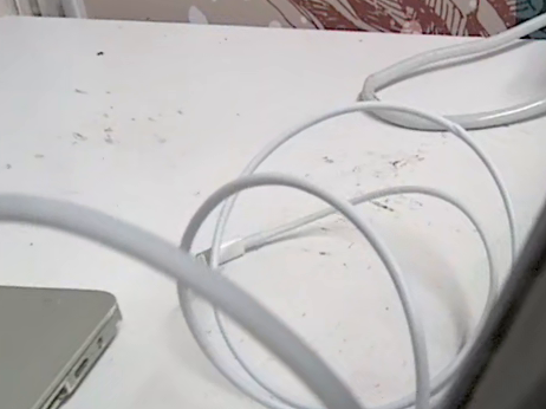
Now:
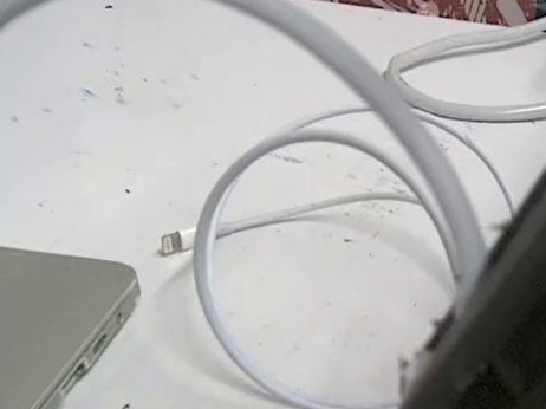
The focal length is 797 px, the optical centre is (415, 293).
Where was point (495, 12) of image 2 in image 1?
[476, 24]
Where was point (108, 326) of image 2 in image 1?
[89, 351]
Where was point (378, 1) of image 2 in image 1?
[362, 25]
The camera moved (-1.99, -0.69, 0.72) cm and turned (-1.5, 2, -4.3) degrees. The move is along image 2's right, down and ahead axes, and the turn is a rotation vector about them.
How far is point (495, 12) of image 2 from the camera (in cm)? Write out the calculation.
Same point in image 1: (476, 24)
Lens distortion: small, but non-square pixels can throw off triangulation
Depth by eye ~ 59.7 cm
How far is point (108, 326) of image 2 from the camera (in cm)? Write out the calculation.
Same point in image 1: (89, 351)
Lens distortion: small
With the camera's turn undone = (89, 351) rotated by (1.5, -2, 4.3) degrees = (54, 305)
Shift in x = 54 - 108 = -54 px
Pixels from centre = 54 - 415 = -361 px
Depth = (focal length * move right - pixels from centre * move ahead) / shift = (797 * (-1.99) - (-361) * 0.72) / (-54) = (-1586.03 - (-259.92)) / (-54) = -1326.11 / (-54) = 24.6 cm
